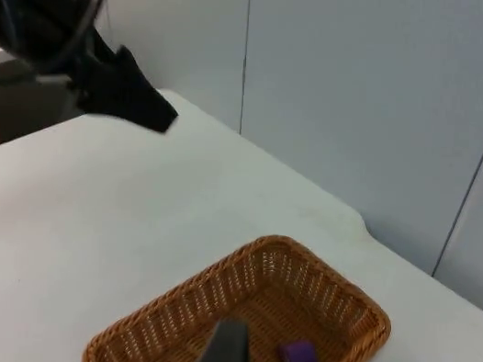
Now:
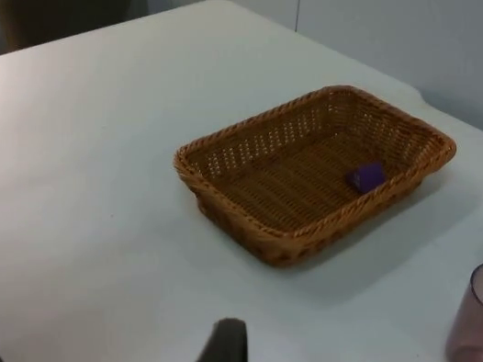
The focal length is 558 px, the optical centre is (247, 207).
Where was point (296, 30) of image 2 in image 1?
[240, 131]
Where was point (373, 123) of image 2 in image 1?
[308, 279]
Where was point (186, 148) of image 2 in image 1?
[98, 340]
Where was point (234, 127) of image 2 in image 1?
[155, 303]
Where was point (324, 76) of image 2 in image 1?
[265, 197]
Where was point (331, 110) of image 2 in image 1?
[265, 262]
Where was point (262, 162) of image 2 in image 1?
[188, 331]
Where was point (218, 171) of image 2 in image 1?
[137, 352]
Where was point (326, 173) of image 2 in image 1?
[257, 343]
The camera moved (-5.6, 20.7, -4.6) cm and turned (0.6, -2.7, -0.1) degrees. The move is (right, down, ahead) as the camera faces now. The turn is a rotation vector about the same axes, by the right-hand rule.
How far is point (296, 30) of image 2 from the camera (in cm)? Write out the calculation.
Match in image 1: (240, 131)
Lens distortion: small
Corrected for the turn = (240, 131) rotated by (-0.6, 2.7, 0.1) degrees = (266, 137)
Shift in y = 137 - 30 = 107 px
Pixels from centre = 137 - 207 = -70 px
Depth = (focal length · move down - pixels from centre · move ahead) / shift = (558 · 20.7 - (-70) · (-4.6)) / 107 = (11550.6 - 322) / 107 = 11228.6 / 107 = 104.9 cm
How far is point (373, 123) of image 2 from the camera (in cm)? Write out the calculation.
Match in image 1: (308, 279)
Lens distortion: small
Corrected for the turn = (308, 279) rotated by (-0.6, 2.7, 0.1) degrees = (335, 286)
Shift in y = 286 - 123 = 163 px
Pixels from centre = 286 - 207 = 79 px
Depth = (focal length · move down - pixels from centre · move ahead) / shift = (558 · 20.7 - 79 · (-4.6)) / 163 = (11550.6 - (-363.4)) / 163 = 11914 / 163 = 73.1 cm
